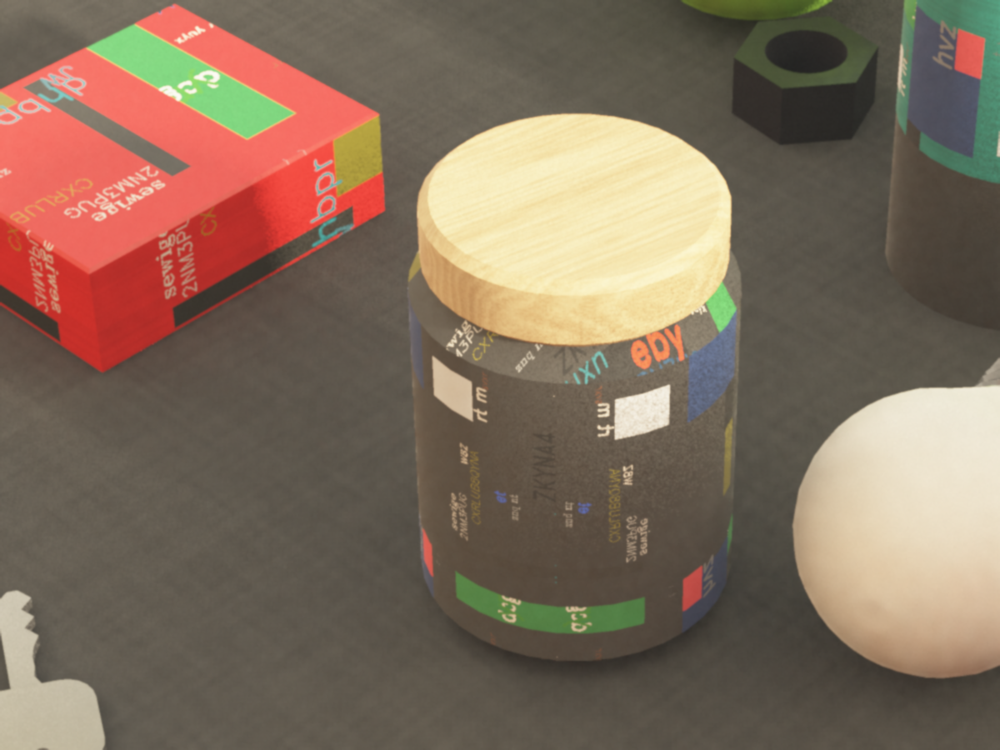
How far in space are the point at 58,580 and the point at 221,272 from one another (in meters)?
0.099

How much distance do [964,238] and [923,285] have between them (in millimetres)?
20

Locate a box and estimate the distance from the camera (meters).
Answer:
[169,182], 0.649 meters

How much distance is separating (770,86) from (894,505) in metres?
0.201

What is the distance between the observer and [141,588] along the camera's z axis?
22.96 inches

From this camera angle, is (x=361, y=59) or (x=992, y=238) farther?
(x=361, y=59)

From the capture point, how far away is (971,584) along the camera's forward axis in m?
0.523

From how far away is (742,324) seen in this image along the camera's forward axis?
0.650 m

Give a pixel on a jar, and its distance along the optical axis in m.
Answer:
(575, 386), 0.513 m

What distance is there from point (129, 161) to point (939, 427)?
0.717ft

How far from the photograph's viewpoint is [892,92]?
72.6 cm

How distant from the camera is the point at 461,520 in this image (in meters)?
0.545

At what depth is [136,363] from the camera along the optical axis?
25.32 inches

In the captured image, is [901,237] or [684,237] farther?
[901,237]

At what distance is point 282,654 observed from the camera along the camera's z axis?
0.567 metres

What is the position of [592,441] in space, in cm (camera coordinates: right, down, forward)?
(1.7, 1.2, 52.1)

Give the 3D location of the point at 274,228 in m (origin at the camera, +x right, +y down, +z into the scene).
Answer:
(-0.053, -0.034, 0.661)

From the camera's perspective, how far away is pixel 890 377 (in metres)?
0.633

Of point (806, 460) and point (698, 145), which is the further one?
point (698, 145)
